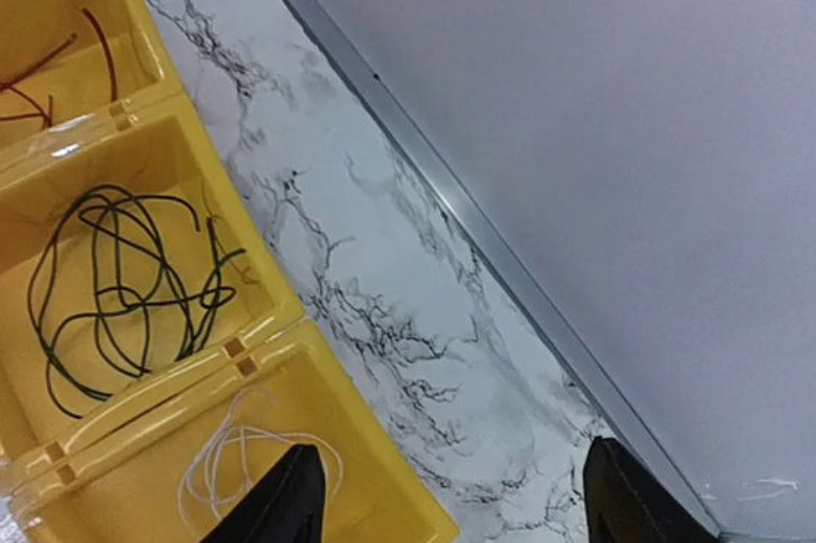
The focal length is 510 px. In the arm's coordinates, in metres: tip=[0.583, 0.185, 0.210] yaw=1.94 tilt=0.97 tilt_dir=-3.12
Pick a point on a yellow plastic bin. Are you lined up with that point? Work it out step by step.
Yellow plastic bin: pixel (77, 40)
Going straight down, the gripper lands at: (300, 442)
Offset right in the image ≈ -0.181 m
Offset up in the image ≈ 0.215 m
Image right, in the arm's axes = (cos(yaw), sin(yaw)) = (cos(1.94), sin(1.94)) = (-0.361, 0.933)
Image up, in the arm's axes = (-sin(yaw), cos(yaw)) = (-0.933, -0.361)
Move = offset right · image right + offset up · image up = -0.181 · (-0.361, 0.933) + 0.215 · (-0.933, -0.361) = (-0.135, -0.246) m
Goal = tip + move = (0.583, 0.185) + (-0.135, -0.246) = (0.448, -0.061) m
Length of the move = √((-0.135)² + (-0.246)²) = 0.281 m
Lined up (within 0.02 m)? 0.281 ≥ 0.02, so no
